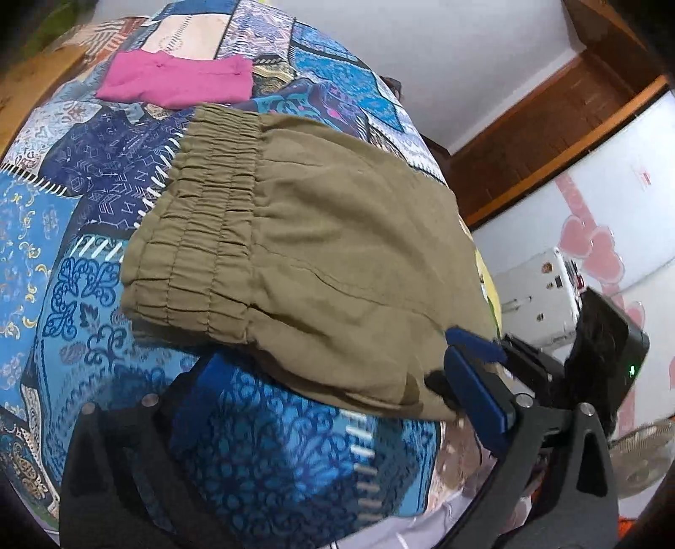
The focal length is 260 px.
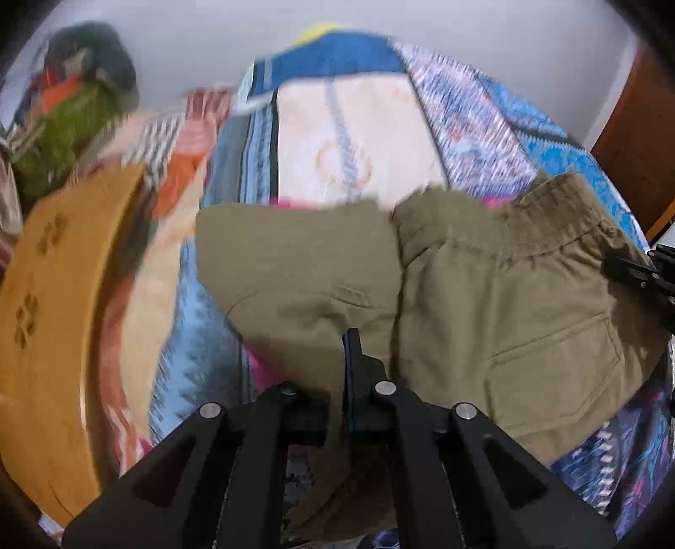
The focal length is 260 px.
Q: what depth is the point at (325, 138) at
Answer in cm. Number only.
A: 21.6
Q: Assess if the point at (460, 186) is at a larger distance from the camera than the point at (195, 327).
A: yes
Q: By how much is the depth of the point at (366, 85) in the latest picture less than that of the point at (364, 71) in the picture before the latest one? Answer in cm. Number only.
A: 28.7
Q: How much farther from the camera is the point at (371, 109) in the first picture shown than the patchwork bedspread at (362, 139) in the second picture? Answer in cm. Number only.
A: 22.7
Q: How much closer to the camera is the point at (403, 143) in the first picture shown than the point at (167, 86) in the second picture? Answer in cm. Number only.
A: 21.4
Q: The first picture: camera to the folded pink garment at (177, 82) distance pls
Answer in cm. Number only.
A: 26.3
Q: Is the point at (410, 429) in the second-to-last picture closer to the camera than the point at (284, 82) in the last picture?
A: yes
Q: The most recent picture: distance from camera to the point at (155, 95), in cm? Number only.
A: 67.0
